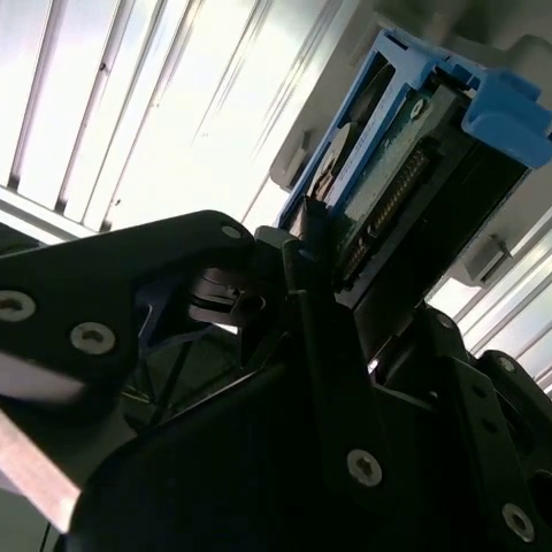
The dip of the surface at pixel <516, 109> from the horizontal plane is 53 degrees.
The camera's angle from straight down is 33 degrees.
